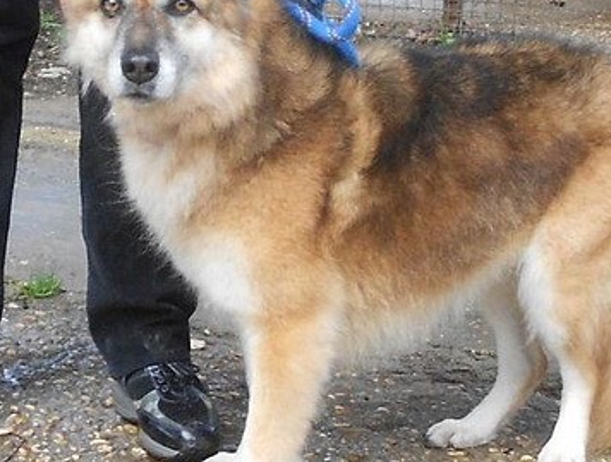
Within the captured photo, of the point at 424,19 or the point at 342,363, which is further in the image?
the point at 424,19

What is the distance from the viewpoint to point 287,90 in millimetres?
3492

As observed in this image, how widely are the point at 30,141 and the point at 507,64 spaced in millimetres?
3136

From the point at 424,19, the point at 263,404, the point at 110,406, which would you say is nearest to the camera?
the point at 263,404

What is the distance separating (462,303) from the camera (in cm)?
385

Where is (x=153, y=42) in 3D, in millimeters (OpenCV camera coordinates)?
(-308, -384, 3220)

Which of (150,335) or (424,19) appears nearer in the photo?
(150,335)

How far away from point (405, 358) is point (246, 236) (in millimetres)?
1320

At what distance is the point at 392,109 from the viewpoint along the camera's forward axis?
3.66m

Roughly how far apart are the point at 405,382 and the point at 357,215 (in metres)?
1.03

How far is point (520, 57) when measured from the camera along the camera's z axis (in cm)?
392

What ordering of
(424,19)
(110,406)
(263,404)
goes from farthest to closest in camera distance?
(424,19)
(110,406)
(263,404)

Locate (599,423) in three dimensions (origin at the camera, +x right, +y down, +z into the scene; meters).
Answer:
(0.74, 0.48, 3.95)

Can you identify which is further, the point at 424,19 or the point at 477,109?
the point at 424,19

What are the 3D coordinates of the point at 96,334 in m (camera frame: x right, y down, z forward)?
(-0.54, 0.27, 4.09)

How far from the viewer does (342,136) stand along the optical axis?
11.7 ft

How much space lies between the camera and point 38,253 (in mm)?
5299

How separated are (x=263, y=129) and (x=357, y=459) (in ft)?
3.16

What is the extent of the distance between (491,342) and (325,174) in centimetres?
143

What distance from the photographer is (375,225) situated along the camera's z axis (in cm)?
361

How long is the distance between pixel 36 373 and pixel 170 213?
1.03m

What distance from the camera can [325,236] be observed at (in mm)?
3523

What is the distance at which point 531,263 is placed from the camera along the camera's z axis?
383 centimetres
